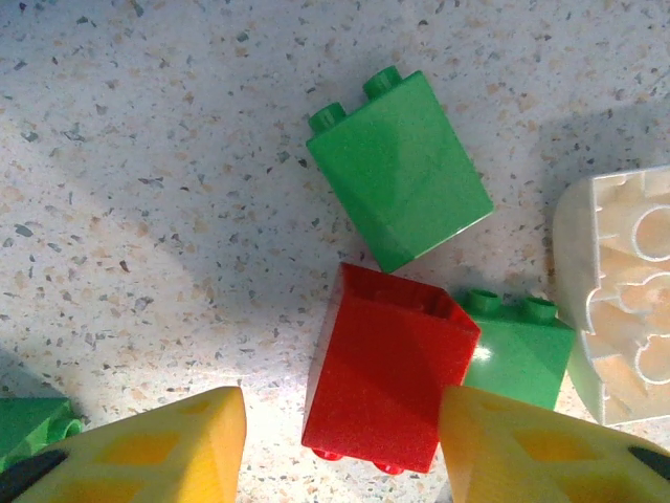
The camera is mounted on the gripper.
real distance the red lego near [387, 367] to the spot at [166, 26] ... 10.1 cm.
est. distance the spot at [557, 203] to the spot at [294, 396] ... 9.6 cm.
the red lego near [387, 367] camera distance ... 9.0 cm.
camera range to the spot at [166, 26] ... 10.4 cm.
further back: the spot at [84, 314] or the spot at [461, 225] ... The spot at [84, 314].
